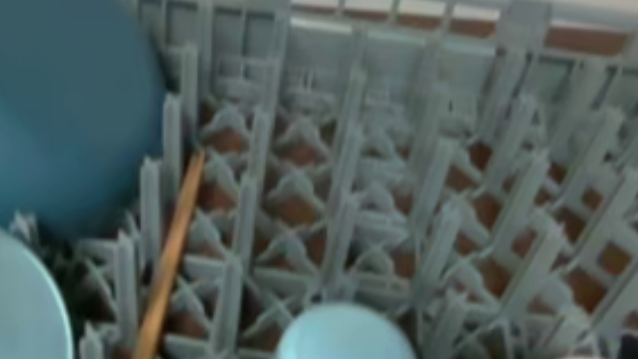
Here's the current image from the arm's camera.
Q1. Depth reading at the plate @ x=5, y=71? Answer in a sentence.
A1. The estimated depth of the plate @ x=5, y=71 from the camera is 13.8 inches.

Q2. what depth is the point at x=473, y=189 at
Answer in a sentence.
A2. In camera coordinates, the point at x=473, y=189 has a depth of 20.5 inches.

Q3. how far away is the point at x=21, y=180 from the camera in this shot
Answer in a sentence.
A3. Seen from the camera, the point at x=21, y=180 lies at a depth of 13.8 inches.

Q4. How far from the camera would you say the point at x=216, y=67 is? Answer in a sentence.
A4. The point at x=216, y=67 lies at roughly 22.4 inches from the camera.

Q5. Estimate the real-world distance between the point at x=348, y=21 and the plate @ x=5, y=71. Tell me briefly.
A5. The point at x=348, y=21 and the plate @ x=5, y=71 are 11.1 inches apart.

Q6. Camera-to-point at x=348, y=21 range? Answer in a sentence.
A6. From where the picture was taken, the point at x=348, y=21 is about 22.0 inches away.

